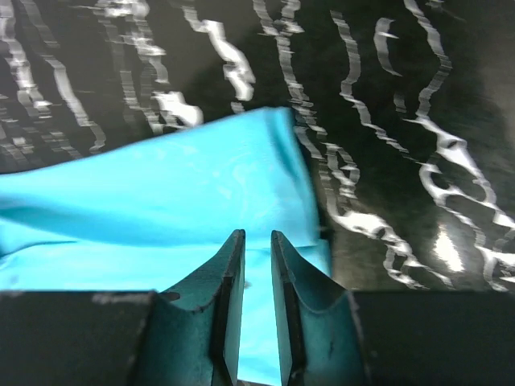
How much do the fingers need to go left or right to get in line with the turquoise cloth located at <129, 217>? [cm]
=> left: 10.8
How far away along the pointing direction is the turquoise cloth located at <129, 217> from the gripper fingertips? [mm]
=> 76
